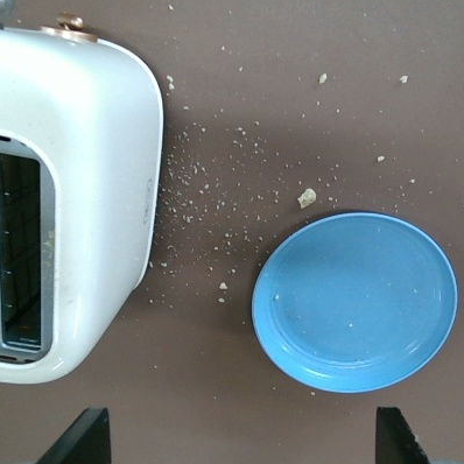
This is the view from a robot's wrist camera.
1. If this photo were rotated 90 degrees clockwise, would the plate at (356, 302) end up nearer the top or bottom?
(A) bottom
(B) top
A
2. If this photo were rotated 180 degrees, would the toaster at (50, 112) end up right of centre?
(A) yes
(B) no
A
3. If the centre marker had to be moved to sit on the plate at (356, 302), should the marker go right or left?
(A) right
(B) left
A
